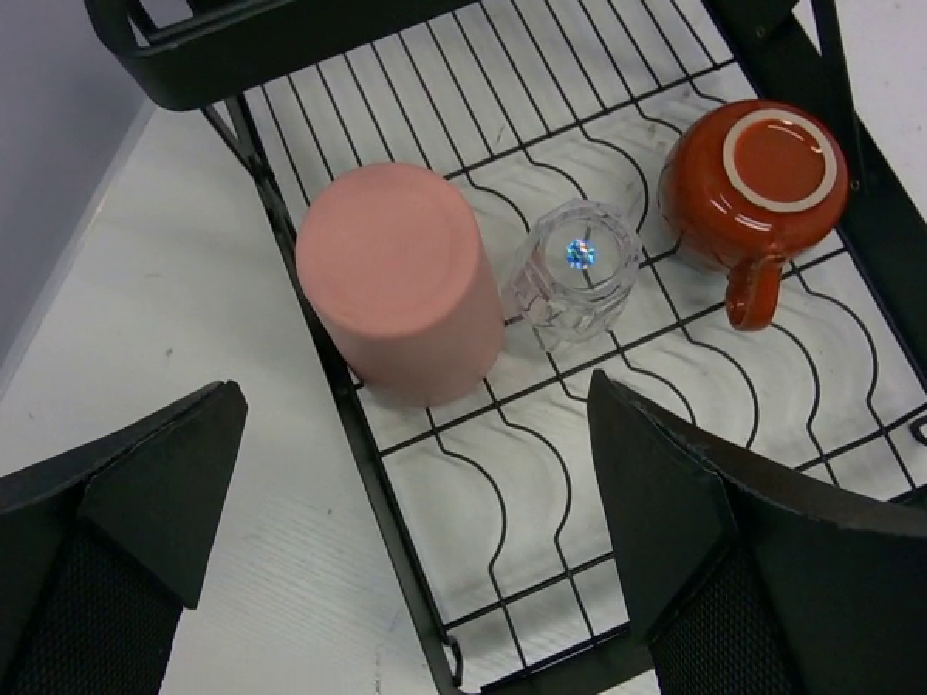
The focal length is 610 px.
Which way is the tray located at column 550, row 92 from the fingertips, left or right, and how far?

Right by 7.6 cm.

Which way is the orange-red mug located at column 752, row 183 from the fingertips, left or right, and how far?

Right by 14.7 cm.

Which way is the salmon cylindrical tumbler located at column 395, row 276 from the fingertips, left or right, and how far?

Left by 0.6 cm.

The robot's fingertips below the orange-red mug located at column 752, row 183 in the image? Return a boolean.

True.

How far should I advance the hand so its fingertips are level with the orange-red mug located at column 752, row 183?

Roughly 14.3 cm.

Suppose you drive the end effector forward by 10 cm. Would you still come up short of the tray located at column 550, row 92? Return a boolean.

True

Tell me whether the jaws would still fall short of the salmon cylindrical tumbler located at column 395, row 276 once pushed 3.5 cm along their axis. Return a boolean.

True

